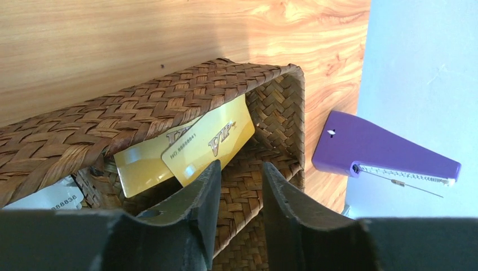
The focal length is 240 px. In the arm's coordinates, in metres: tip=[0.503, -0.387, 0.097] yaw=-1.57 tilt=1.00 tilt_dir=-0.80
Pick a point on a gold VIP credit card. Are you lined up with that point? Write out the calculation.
Gold VIP credit card: at (213, 140)
Where the gripper would land if lowered vertically: (192, 149)
Gap right in the image: about 0.019 m
Gap up in the image: about 0.002 m
Image right, in the arm's axes = (cos(yaw), sin(yaw)) = (cos(-1.57), sin(-1.57)) = (0.001, -1.000)
Image up, in the arm's axes = (-sin(yaw), cos(yaw)) = (1.000, 0.001)
Move = gap right * image right + gap up * image up = 0.019 * (0.001, -1.000) + 0.002 * (1.000, 0.001) = (0.002, -0.019) m
Goal = tip + move = (0.503, -0.387) + (0.002, -0.019) = (0.505, -0.406) m
Length of the move = sqrt(0.002^2 + (-0.019)^2) = 0.019 m
Lined up (within 0.02 m)? 0.019 < 0.02, so yes
